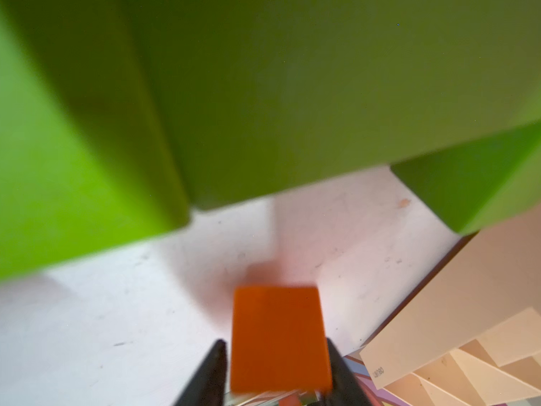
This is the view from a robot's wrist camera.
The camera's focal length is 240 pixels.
What's the distance between the gripper's fingertips and the small orange rectangular painted block located at (279,326)? [cm] Leave out the unit. Answer: 2.1
